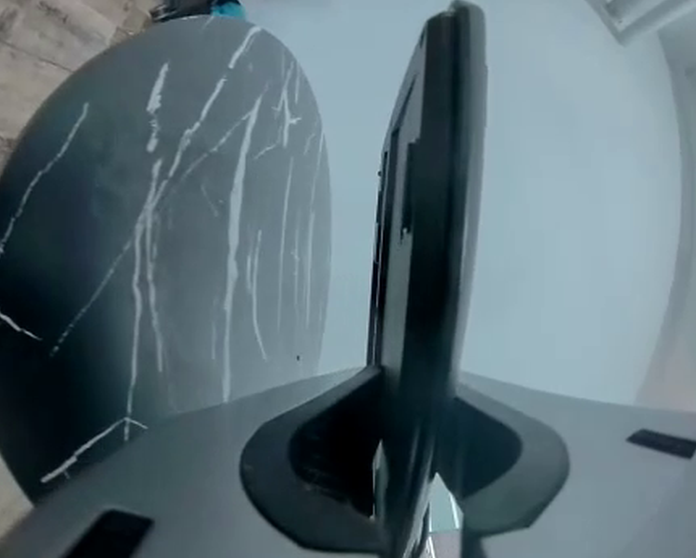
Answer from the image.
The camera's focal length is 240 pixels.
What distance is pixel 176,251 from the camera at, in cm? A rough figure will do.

19 cm.

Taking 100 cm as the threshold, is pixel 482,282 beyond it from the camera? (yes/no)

No.

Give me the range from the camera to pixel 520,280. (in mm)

761 mm.

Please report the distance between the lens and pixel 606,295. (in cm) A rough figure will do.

72 cm.

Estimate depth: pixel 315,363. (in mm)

741 mm.

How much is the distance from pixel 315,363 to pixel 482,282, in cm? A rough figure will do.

62 cm.

